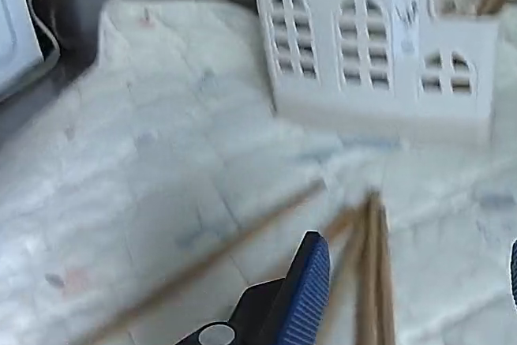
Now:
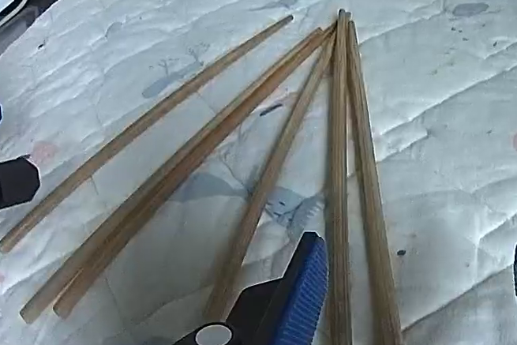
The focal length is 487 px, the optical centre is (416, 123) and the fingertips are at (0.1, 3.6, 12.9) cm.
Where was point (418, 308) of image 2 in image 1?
out of view
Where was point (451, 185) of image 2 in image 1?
out of view
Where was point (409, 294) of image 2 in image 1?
out of view
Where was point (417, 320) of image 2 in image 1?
out of view
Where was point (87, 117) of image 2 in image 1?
[119, 251]
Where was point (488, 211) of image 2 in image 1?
out of view
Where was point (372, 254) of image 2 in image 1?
out of view
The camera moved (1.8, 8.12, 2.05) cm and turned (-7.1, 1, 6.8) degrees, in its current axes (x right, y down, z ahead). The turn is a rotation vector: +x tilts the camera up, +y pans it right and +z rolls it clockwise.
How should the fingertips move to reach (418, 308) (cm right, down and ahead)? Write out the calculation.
In image 1: out of view, so can't triangulate
Depth by eye: about 15.8 cm
Right of the camera: about 0.1 cm
Down from the camera: about 6.3 cm
From the fingertips = (right, down, depth) - fingertips = (0.1, 6.3, 15.8) - (0.1, 3.6, 12.9) = (0.0, 2.7, 2.9) cm
Would the fingertips close on that exact spot? no
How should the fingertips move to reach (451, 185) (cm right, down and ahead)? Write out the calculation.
In image 1: out of view, so can't triangulate
Depth by eye: about 19.9 cm
Right of the camera = (x - centre x) * depth / focal length = (451 - 416) * 19.9 / 487 = 1.4 cm
Down from the camera = (y - centre y) * depth / focal length = (185 - 123) * 19.9 / 487 = 2.5 cm
From the fingertips = (right, down, depth) - fingertips = (1.4, 2.5, 19.9) - (0.1, 3.6, 12.9) = (1.3, -1.1, 7.0) cm
Would the fingertips close on that exact spot? no
